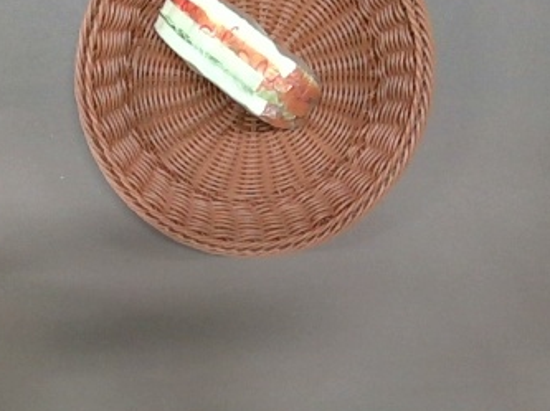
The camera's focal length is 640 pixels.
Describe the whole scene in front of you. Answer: A round, brown woven basket sits on a plain grey surface, with its top edge cut off by the frame. Inside it lies a long wrapped item with white, pale green and orange-red markings, placed at a slant. The rest of the surface is empty, with a soft dark shadow toward the lower left.
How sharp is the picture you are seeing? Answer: Slightly soft and grainy
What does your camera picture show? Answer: It shows a round brown wicker basket on a plain grey surface, holding an elongated packaged item with white, green and orange-red colouring.
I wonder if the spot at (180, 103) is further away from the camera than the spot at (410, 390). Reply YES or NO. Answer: NO
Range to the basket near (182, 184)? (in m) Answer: about 0.592m
